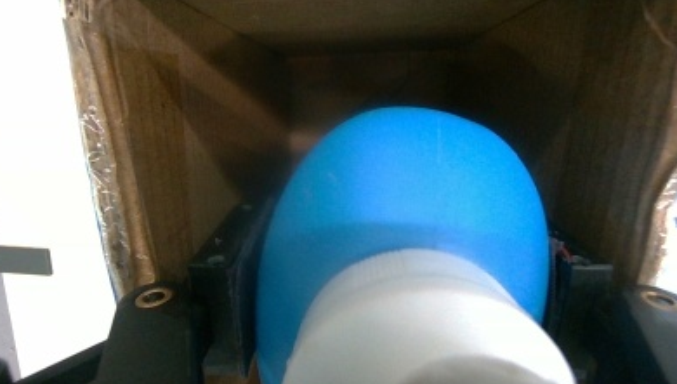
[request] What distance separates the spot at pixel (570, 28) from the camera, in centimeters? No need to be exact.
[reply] The spot at pixel (570, 28) appears at a camera distance of 8 cm.
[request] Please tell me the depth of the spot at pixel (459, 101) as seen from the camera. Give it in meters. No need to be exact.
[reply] The distance from the camera to the spot at pixel (459, 101) is 0.19 m.
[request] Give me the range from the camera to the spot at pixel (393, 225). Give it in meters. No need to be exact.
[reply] Along the camera's viewing axis, the spot at pixel (393, 225) is 0.07 m out.
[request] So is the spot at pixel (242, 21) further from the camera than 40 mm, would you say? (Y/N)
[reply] Y.
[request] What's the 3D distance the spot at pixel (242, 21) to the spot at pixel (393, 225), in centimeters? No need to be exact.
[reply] From the spot at pixel (242, 21) to the spot at pixel (393, 225) it is 7 cm.
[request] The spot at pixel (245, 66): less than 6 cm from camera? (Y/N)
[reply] N.
